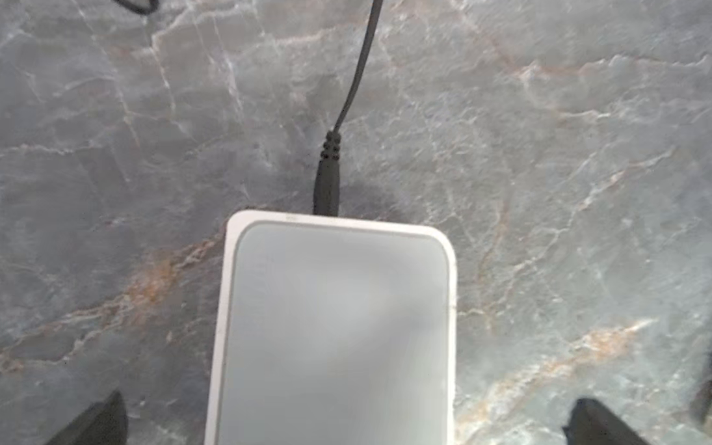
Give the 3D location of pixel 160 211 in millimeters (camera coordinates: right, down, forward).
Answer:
(-63, -4, 138)

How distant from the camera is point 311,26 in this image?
15.5cm

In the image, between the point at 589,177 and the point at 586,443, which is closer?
the point at 586,443

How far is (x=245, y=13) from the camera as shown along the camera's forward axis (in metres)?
0.15

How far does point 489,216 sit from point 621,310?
0.209ft

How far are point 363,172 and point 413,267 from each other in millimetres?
39

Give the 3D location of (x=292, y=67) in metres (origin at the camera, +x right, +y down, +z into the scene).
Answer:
(-0.023, -0.052, 0.152)

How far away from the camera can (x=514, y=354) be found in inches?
6.53

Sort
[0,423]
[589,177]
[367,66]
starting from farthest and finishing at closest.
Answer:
[589,177], [367,66], [0,423]

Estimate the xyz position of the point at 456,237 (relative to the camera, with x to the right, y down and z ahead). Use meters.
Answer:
(0.036, 0.005, 0.164)

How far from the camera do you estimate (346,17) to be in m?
0.16

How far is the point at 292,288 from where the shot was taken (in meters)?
0.13

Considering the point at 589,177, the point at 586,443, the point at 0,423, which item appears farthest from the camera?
the point at 589,177

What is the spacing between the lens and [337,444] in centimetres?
12.7

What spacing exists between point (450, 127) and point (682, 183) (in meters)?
0.11

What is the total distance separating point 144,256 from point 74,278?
0.02 m

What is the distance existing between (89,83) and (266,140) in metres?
0.06

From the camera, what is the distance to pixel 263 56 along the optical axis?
15.0 centimetres

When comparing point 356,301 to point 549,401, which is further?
point 549,401

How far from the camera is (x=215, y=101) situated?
144 millimetres

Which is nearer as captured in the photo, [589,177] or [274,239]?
[274,239]

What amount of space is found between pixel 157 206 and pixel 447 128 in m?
0.11

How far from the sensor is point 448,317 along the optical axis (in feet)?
0.45
